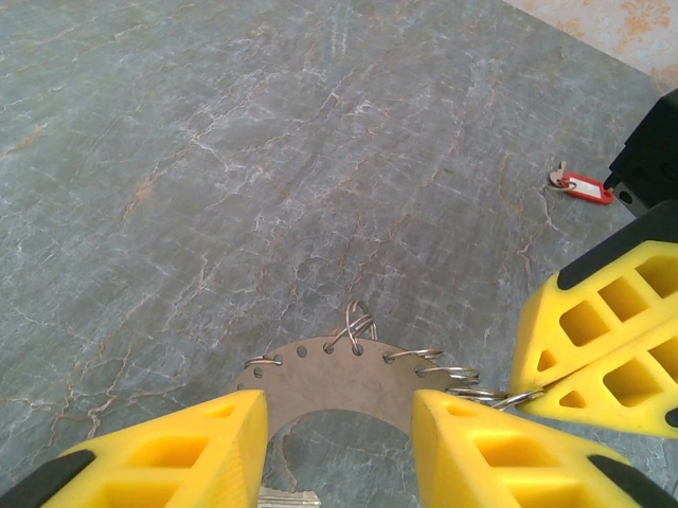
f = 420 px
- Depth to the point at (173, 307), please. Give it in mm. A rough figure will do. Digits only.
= 246
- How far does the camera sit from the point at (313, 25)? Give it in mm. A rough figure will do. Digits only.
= 462
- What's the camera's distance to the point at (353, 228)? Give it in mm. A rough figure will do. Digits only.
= 300
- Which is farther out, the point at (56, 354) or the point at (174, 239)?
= point at (174, 239)
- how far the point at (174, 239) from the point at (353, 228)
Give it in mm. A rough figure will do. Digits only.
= 122
